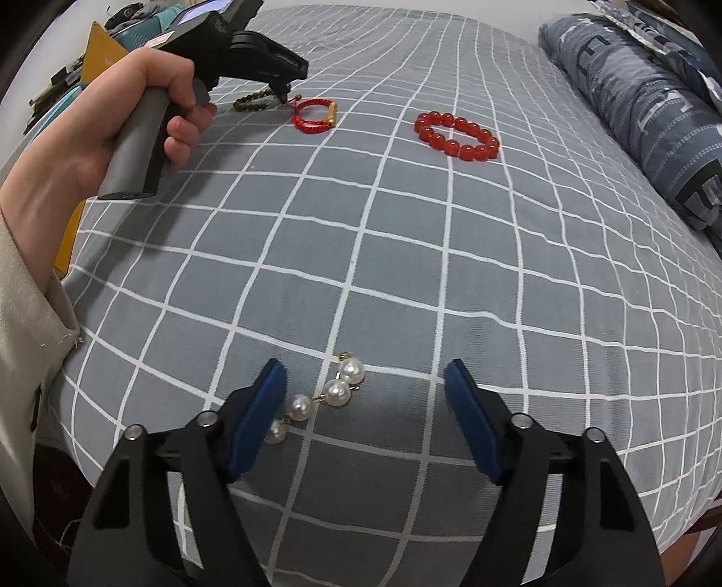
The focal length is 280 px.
From the look of it, point (519, 183) is 7.5 inches from the camera.
Along the camera's viewing axis, point (449, 372) is 4.3 inches out.
Of point (344, 456) and point (136, 259), the more distant from the viewpoint is point (136, 259).
Measured from the camera, point (405, 265) sits behind point (482, 495) by 2.3 inches.
Point (311, 281) is at a depth of 5.5 inches.
